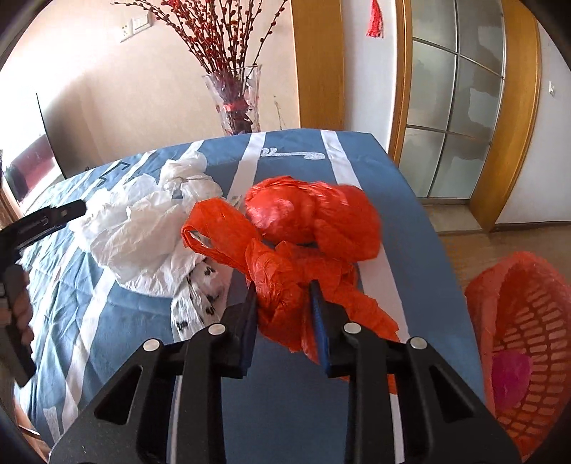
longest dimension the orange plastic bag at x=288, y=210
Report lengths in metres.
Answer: 0.111
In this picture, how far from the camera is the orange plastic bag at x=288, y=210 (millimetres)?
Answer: 162
